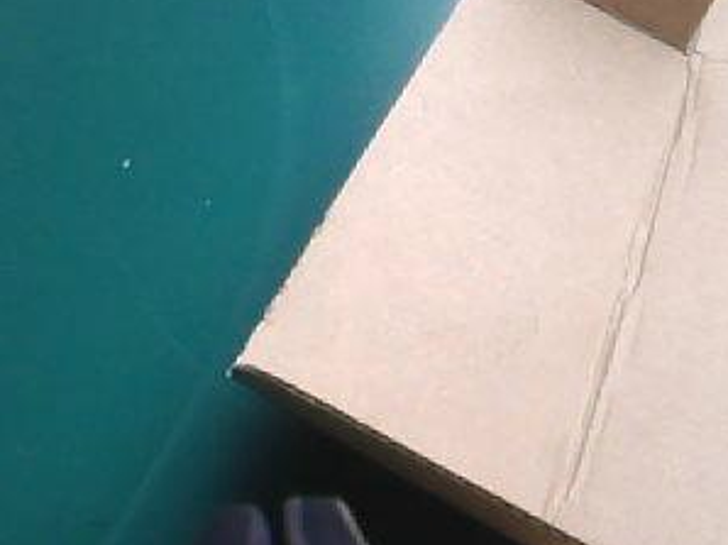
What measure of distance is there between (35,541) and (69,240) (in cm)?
14.3

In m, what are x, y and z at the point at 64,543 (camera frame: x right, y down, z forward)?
(-0.085, 0.077, 0.337)

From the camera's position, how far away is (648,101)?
423 millimetres

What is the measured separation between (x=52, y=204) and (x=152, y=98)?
0.084 m

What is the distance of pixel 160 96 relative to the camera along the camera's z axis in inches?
20.87

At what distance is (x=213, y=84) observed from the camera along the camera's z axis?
536 mm

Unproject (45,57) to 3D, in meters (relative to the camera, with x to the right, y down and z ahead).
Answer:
(-0.150, -0.102, 0.560)

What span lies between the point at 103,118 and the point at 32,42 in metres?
0.086

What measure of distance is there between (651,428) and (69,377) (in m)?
0.183

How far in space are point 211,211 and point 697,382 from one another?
18.7 cm

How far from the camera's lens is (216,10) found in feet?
1.942

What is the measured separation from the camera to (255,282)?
1.398 ft

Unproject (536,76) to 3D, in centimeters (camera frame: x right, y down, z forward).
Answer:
(5.4, -6.2, 39.2)

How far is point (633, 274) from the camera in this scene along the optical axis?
413 millimetres

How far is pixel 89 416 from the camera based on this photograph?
37.6 centimetres

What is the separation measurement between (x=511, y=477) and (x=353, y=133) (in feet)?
0.717

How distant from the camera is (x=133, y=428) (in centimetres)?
37.1

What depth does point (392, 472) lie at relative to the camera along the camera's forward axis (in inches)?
14.01
